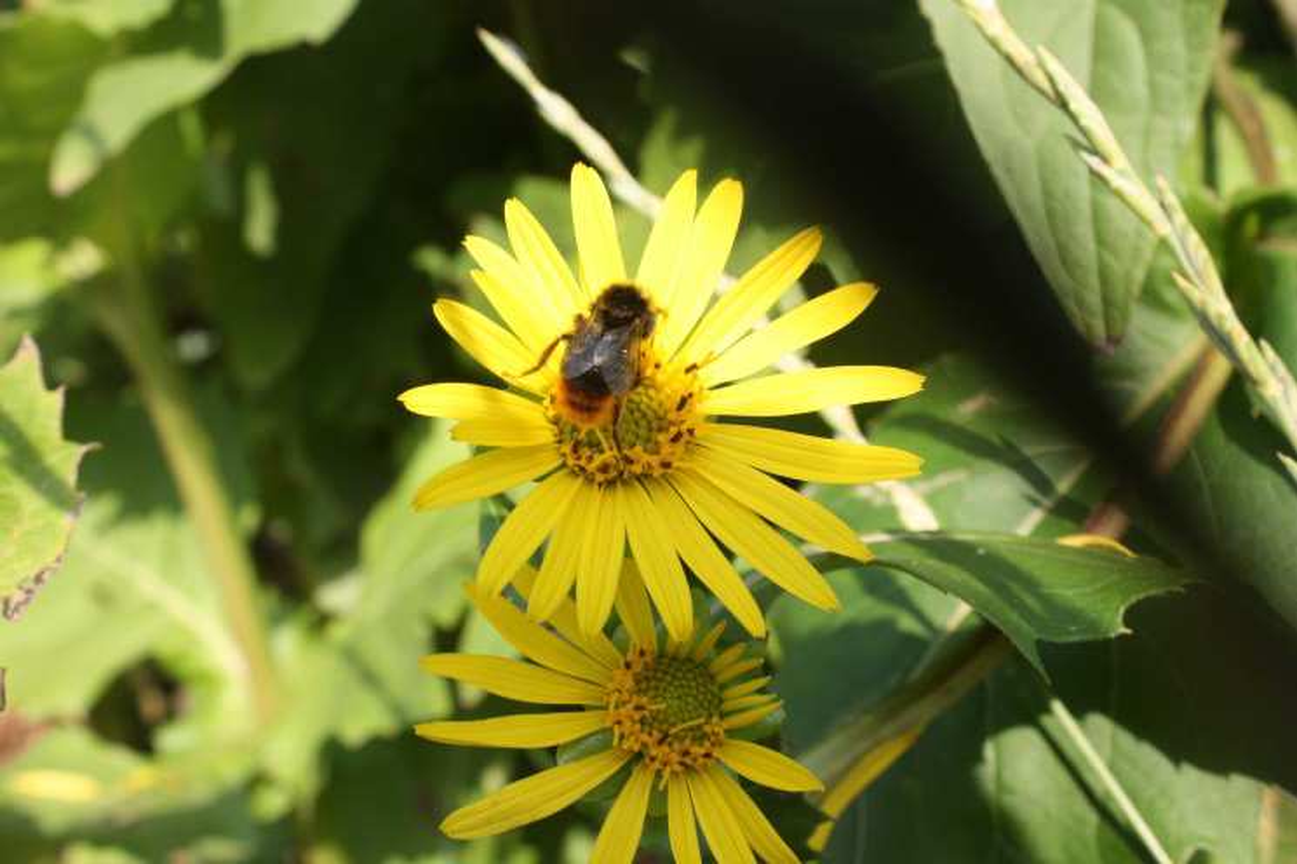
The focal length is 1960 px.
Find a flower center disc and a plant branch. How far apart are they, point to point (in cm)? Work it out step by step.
Flower center disc: at (632, 429), depth ≈ 22.2 cm
Plant branch: at (187, 455), depth ≈ 36.2 cm
Difference across the image ≈ 8.4 cm
Depth difference = 36.2 - 22.2 = 14.0 cm
Total distance = √(difference across the image² + depth difference²) = √(8.4² + 14.0²) = 16.3 cm
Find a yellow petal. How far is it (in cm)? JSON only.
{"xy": [812, 391], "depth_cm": 21.2}
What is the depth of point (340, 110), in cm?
37.0
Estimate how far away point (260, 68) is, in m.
0.371
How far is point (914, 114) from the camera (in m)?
0.268
